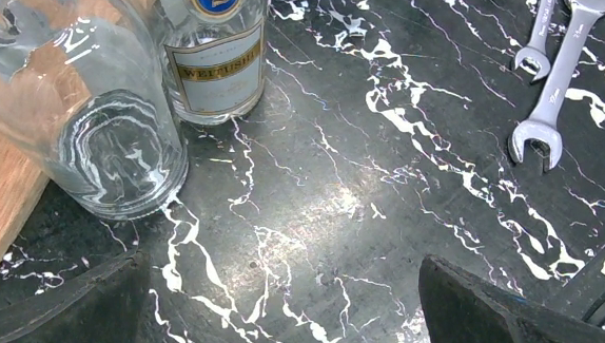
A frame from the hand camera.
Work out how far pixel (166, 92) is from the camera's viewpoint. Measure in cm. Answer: 26.3cm
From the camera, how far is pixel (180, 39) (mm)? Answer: 267mm
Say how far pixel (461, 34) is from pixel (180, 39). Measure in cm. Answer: 27.2cm
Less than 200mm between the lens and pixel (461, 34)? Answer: No
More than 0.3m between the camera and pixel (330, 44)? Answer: Yes
